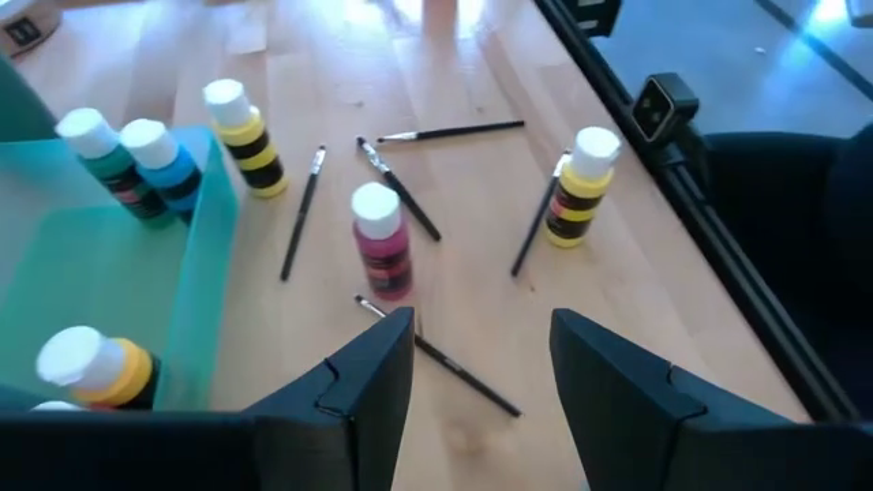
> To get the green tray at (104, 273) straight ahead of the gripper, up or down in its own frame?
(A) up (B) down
(B)
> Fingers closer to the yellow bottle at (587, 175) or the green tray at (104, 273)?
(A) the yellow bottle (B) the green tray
(A)
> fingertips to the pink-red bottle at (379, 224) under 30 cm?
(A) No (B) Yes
(B)
